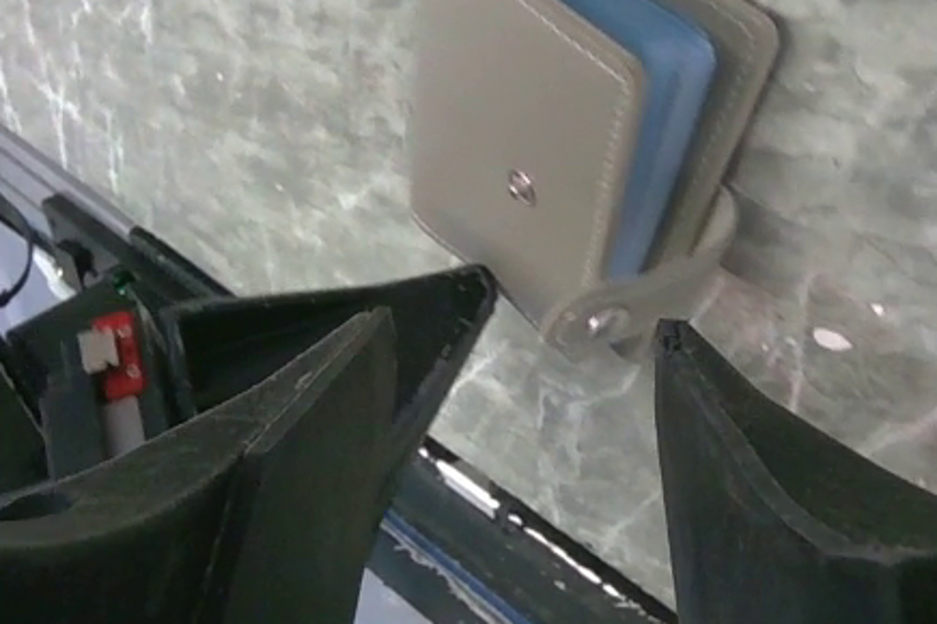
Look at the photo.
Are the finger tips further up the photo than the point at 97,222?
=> no
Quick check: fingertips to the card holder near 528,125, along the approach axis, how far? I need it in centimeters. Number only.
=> 5.8
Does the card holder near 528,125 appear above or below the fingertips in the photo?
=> above
